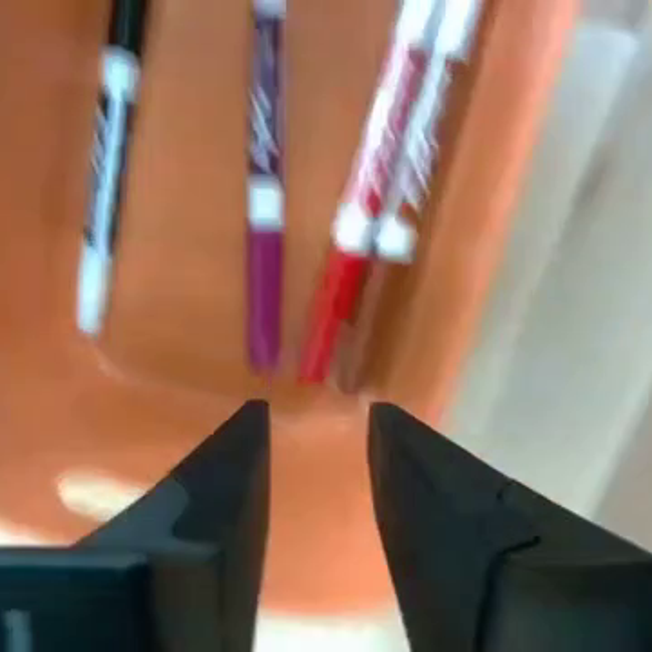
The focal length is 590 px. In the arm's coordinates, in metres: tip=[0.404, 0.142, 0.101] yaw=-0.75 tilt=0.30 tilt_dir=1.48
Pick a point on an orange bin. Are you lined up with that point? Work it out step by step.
Orange bin: at (261, 272)
Where the gripper would land: (356, 361)
Offset right in the image ≈ -0.030 m
Offset up in the image ≈ 0.029 m
Image right, in the arm's axes = (cos(yaw), sin(yaw)) = (cos(-0.75), sin(-0.75)) = (0.732, -0.682)
Image up, in the arm's axes = (-sin(yaw), cos(yaw)) = (0.682, 0.732)
Move = offset right × image right + offset up × image up = -0.030 × (0.732, -0.682) + 0.029 × (0.682, 0.732) = (-0.002, 0.042) m
Goal = tip + move = (0.404, 0.142) + (-0.002, 0.042) = (0.402, 0.184) m
Length of the move = √((-0.002)² + 0.042²) = 0.042 m
Lined up (within 0.02 m)? 0.042 ≥ 0.02, so no
